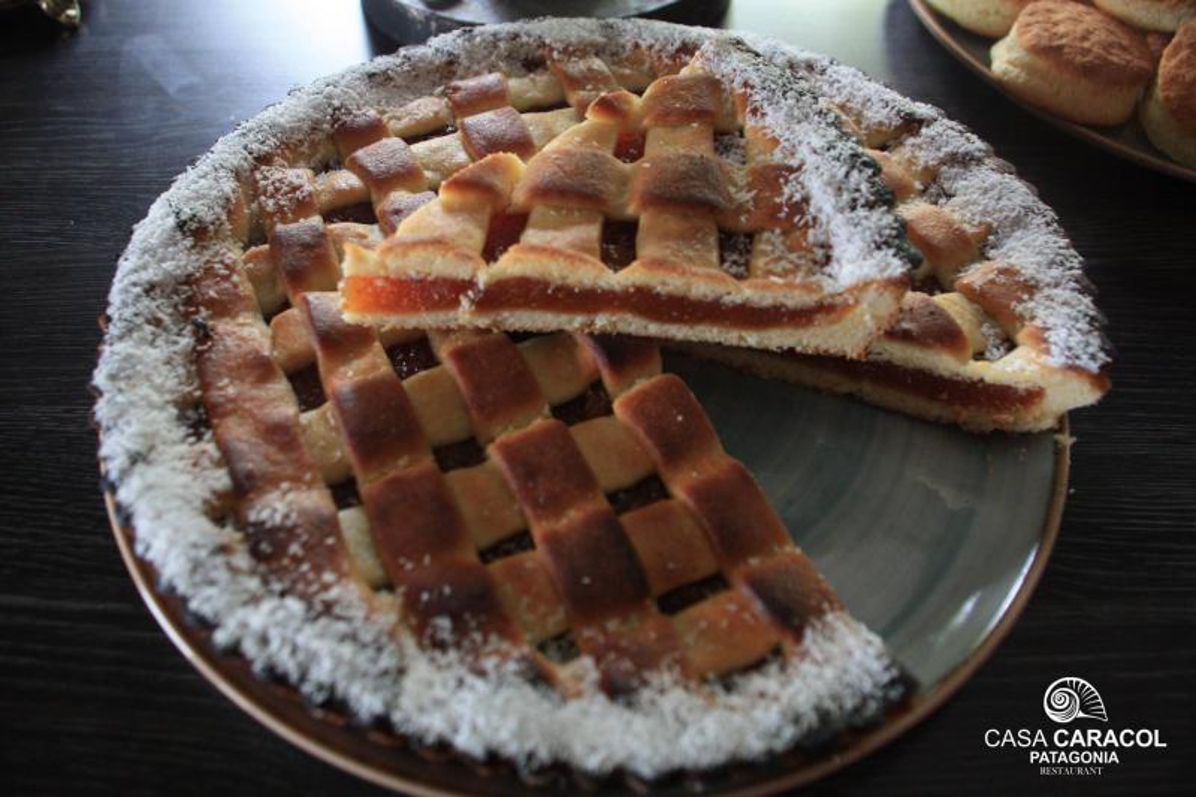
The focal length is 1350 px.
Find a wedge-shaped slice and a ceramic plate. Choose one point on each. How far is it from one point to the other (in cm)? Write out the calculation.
Wedge-shaped slice: at (651, 223), depth ≈ 35.6 cm
Ceramic plate: at (840, 507), depth ≈ 33.9 cm
Gap across the image ≈ 8.8 cm
Depth gap = 35.6 - 33.9 = 1.7 cm
Straight-line distance = sqrt(gap across the image^2 + depth gap^2) = sqrt(8.8^2 + 1.7^2) = 9.0 cm
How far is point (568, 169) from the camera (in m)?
0.36
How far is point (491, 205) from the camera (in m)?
0.36
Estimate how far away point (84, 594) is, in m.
0.34
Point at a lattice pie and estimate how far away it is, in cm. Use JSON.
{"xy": [544, 425], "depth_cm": 33.1}
